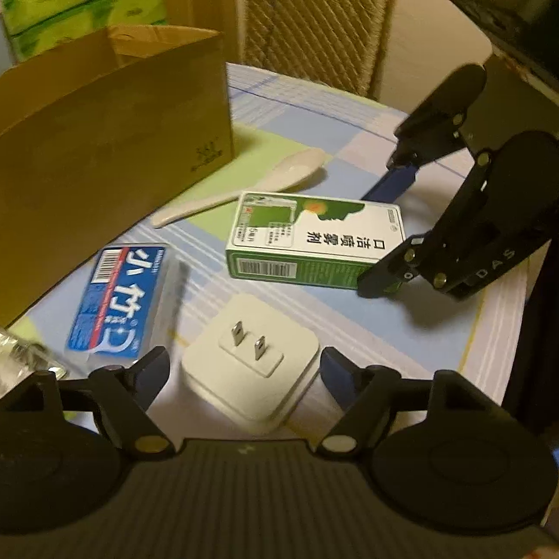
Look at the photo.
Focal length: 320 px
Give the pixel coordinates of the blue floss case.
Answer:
<118, 303>
